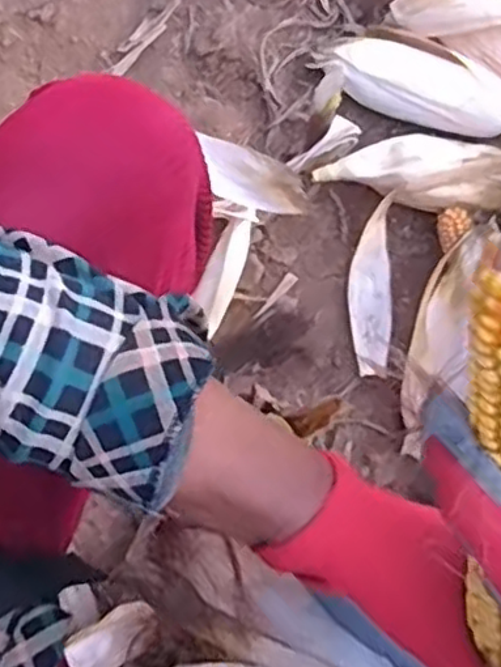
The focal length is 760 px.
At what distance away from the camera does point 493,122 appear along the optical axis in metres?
0.74

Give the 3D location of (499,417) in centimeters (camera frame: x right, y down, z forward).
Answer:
(8.5, 2.6, 27.3)

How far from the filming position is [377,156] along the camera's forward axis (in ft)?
2.44

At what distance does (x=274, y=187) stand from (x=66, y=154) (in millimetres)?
395

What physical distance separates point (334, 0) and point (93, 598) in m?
0.67

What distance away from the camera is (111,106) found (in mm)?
362

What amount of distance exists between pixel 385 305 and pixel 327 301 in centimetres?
5.8

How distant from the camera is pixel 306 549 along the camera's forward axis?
0.36m

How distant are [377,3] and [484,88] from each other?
7.34 inches

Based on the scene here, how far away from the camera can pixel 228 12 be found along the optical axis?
32.28 inches

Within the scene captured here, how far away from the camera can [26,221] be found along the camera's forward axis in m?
0.36

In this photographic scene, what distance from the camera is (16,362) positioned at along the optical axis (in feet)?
1.03

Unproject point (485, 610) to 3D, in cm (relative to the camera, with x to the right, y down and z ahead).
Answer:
(9.3, 10.5, 33.2)

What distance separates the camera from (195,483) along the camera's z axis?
0.34m

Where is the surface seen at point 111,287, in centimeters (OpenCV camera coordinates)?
(-6.2, -2.3, 34.5)

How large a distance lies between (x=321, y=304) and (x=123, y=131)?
0.46m

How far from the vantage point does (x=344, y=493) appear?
357mm
